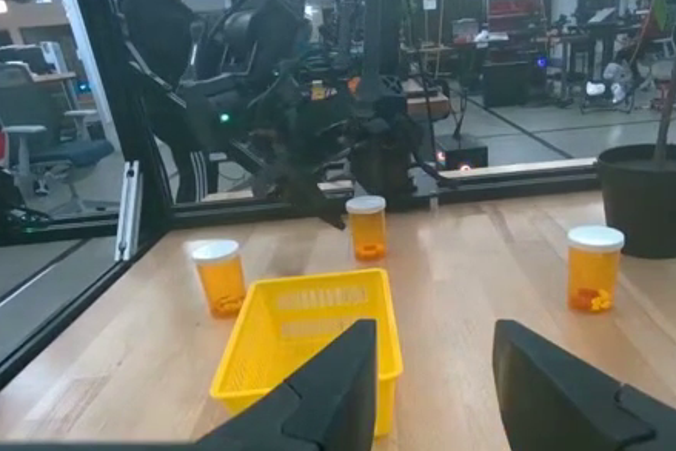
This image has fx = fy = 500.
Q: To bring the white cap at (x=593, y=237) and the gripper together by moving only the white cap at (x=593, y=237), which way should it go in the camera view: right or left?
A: Left
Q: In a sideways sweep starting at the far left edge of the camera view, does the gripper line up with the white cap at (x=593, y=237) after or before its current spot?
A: After
